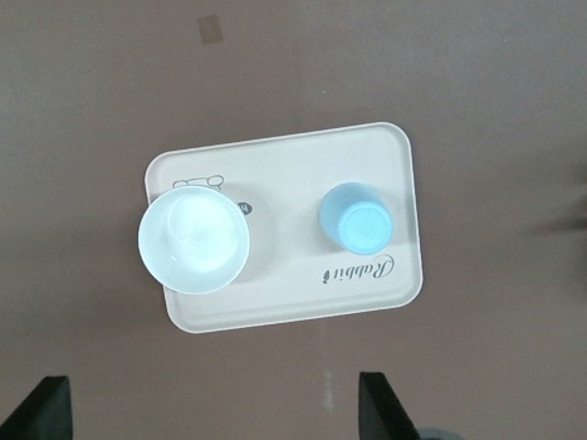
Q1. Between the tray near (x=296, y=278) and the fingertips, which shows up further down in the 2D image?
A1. The fingertips are further down in the 2D image.

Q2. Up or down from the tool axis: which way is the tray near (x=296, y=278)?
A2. Move down.

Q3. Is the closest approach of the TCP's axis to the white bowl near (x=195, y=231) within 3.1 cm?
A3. No

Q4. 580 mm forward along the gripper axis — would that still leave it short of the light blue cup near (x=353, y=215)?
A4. No

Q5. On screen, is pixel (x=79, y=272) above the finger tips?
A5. Yes.

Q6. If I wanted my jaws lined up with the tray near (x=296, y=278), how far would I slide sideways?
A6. Estimate: 6.7 cm right.

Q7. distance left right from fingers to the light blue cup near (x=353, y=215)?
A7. 11.4 cm right, approximately.

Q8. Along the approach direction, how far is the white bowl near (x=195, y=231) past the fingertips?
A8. 39.5 cm ahead.

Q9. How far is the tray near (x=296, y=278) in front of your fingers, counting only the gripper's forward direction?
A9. The tray near (x=296, y=278) is 41.5 cm ahead.

